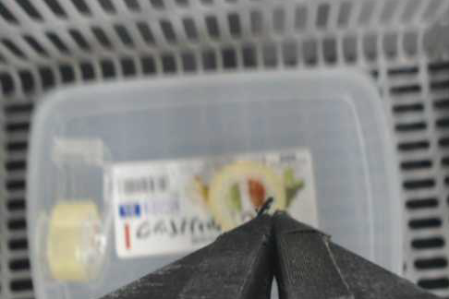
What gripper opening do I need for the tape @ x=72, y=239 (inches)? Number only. 1.2
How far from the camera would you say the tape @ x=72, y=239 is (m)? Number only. 0.296
